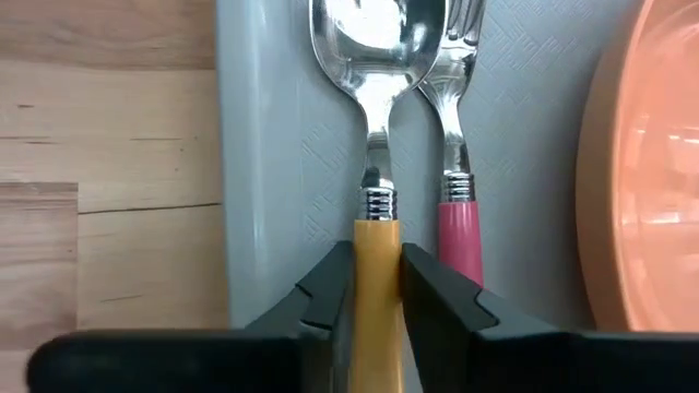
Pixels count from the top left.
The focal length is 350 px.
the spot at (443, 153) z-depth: 4 inches.
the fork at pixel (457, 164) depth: 4 inches.
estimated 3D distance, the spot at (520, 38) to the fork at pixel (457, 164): 2 inches.
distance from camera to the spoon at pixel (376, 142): 4 inches.
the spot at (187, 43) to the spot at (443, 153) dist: 3 inches.
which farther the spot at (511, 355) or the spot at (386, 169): The spot at (386, 169).
